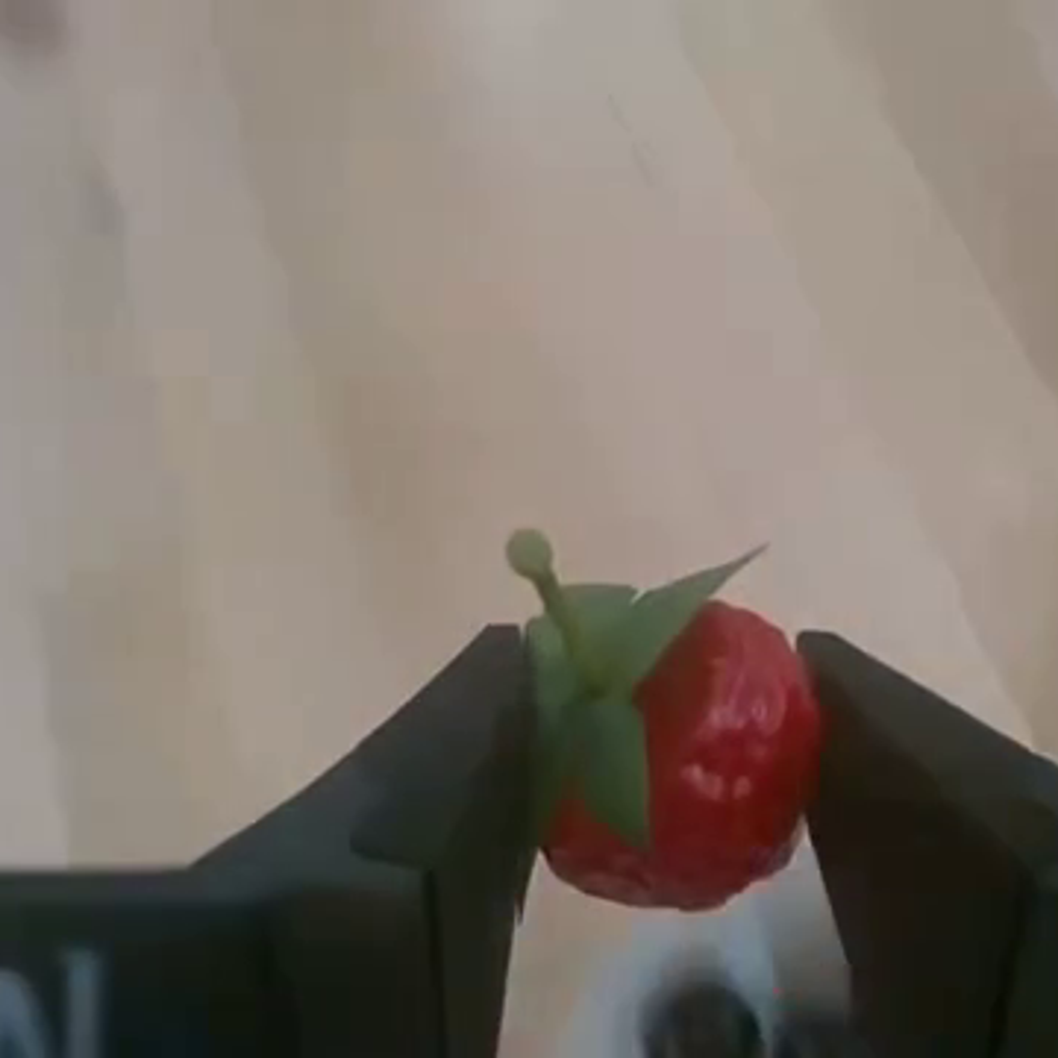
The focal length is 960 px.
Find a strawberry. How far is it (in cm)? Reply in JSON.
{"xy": [674, 695], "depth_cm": 8.8}
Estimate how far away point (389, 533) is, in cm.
26.1
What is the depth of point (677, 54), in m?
0.301
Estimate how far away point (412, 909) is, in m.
0.056
